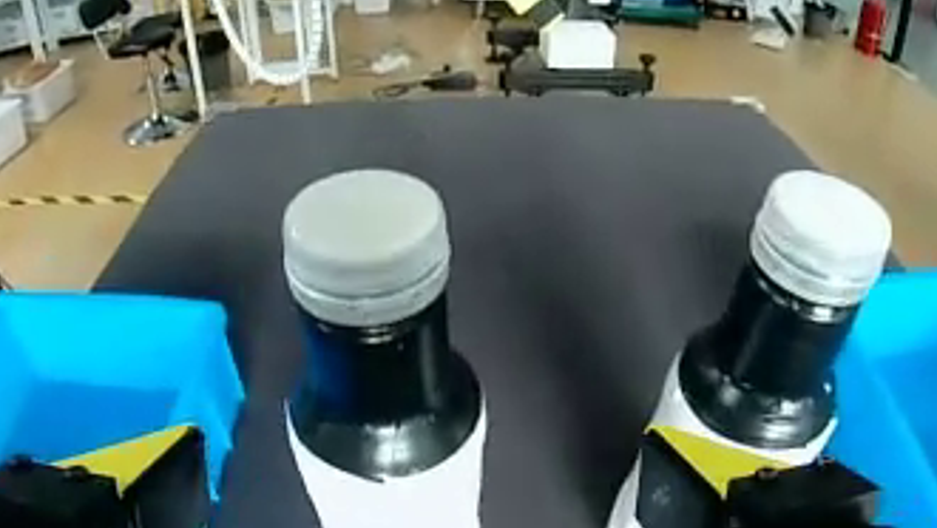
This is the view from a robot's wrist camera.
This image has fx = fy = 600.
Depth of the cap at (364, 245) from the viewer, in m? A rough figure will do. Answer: 0.13
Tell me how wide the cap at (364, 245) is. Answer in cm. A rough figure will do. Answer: 4
